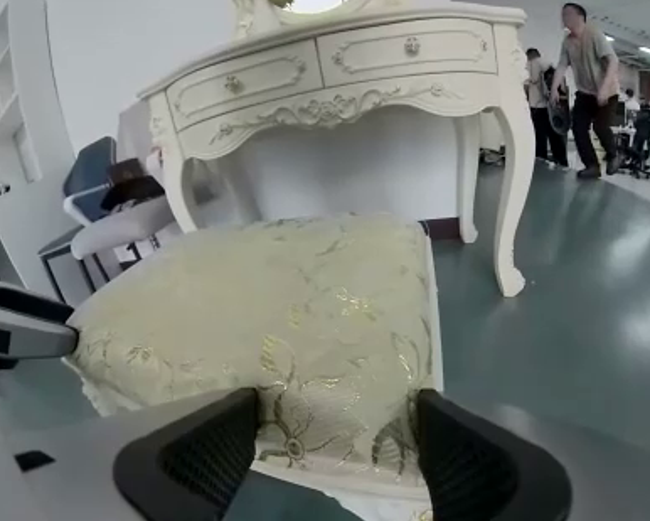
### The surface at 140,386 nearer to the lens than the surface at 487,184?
yes

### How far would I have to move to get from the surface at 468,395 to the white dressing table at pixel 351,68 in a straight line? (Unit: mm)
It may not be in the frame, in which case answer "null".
The 3D distance between the surface at 468,395 and the white dressing table at pixel 351,68 comes to 754 mm.

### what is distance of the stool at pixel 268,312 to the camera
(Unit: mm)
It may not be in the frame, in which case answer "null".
The stool at pixel 268,312 lies at roughly 115 mm from the camera.

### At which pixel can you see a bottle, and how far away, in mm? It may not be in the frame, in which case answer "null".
null

